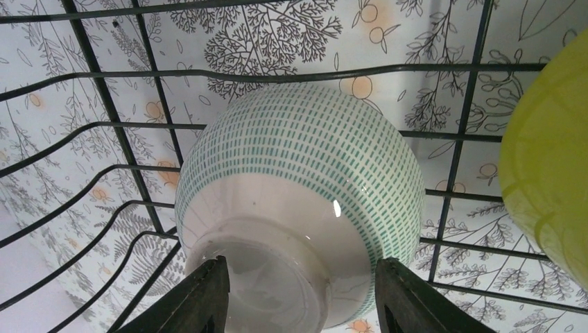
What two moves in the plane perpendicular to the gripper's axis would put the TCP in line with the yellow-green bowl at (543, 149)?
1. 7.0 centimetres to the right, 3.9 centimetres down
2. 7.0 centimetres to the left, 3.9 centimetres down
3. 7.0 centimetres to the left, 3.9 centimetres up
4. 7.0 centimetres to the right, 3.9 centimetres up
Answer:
4.
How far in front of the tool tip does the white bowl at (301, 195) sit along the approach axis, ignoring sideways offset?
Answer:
0.8 centimetres
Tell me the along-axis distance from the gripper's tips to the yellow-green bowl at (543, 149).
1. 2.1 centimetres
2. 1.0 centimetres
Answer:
2.
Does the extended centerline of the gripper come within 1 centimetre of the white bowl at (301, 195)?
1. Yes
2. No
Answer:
2.
